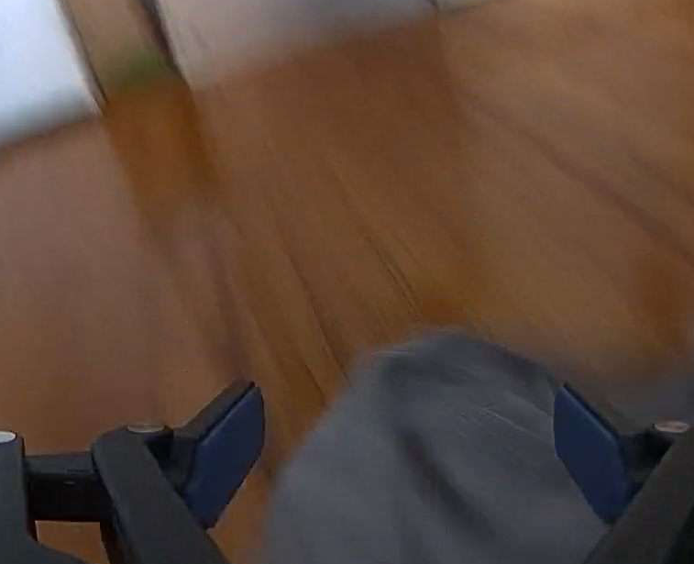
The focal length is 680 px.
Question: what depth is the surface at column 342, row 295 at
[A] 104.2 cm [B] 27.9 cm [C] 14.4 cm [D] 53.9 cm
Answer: D

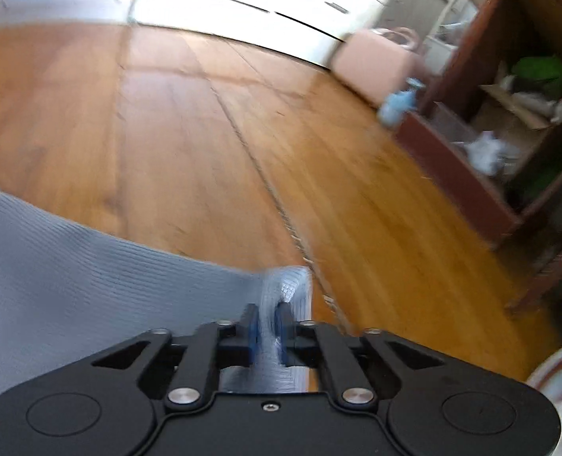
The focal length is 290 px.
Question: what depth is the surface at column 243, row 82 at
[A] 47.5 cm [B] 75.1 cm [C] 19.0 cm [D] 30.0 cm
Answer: A

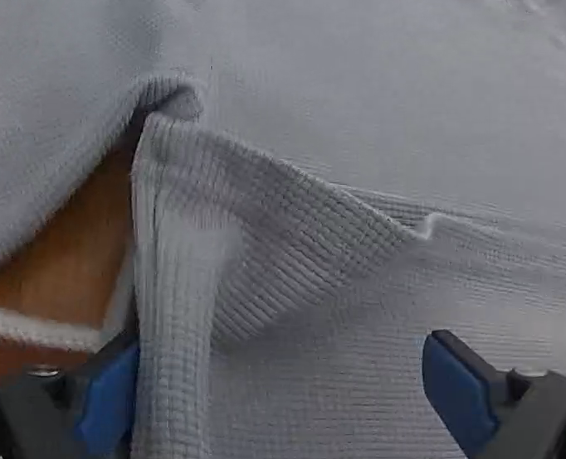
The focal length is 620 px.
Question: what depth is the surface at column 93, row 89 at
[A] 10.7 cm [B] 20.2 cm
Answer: B

